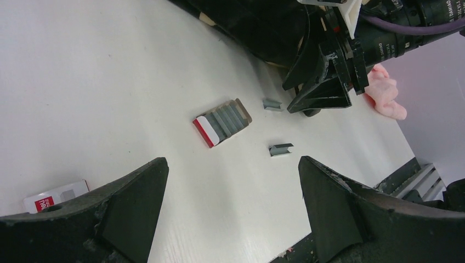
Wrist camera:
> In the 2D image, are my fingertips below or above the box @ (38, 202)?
above
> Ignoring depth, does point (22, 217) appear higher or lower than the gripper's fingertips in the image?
lower
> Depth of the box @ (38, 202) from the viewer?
about 168 millimetres
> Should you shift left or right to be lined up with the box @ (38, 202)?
left
